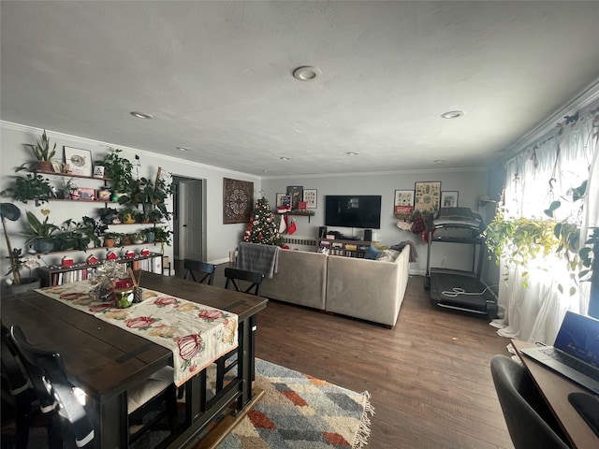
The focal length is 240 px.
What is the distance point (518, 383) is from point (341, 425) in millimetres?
1085

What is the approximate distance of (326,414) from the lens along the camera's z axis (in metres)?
1.72

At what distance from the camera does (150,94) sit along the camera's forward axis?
2.03 m

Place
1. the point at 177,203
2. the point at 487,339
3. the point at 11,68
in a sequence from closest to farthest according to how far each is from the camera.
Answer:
the point at 11,68 → the point at 487,339 → the point at 177,203

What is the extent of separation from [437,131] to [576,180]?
4.18ft

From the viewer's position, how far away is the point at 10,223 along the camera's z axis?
295 centimetres

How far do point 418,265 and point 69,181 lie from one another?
652 cm

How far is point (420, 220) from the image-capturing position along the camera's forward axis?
17.4 feet

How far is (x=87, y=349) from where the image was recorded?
1142mm

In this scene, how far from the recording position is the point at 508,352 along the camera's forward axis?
8.26 ft

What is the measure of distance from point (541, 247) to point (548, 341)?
864 mm

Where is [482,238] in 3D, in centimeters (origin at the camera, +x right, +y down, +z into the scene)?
(335, 27, 443)

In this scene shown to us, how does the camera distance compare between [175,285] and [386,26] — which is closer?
[386,26]

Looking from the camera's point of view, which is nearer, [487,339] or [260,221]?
[487,339]

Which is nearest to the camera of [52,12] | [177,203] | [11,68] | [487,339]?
[52,12]

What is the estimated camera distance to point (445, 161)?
14.7 ft

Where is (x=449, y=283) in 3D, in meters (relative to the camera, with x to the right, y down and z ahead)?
(2.54, 1.01, 4.10)

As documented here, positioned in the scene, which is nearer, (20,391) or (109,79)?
(20,391)

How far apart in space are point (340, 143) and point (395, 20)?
7.44ft

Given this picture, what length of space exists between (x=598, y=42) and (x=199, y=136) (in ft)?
11.5

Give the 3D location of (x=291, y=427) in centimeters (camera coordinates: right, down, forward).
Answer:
(-5, 136, 162)

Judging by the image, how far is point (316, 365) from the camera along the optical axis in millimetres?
2270

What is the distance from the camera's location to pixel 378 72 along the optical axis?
5.37ft
